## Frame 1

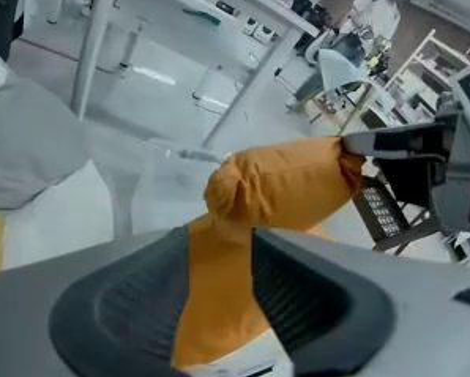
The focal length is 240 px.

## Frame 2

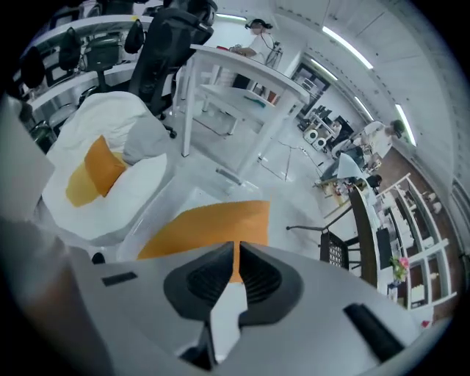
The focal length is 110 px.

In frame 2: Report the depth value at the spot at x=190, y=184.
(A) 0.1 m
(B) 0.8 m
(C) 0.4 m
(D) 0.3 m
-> (B)
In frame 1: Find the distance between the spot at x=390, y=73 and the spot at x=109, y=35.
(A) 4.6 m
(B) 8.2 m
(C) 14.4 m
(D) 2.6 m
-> (A)
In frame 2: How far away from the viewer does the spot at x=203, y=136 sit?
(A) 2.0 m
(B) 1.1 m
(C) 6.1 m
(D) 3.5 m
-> (B)
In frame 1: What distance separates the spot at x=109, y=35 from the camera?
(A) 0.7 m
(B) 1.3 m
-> (B)
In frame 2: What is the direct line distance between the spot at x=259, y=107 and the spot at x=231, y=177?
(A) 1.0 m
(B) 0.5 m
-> (B)
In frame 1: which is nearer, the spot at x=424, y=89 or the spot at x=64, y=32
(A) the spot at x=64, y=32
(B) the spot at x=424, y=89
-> (A)
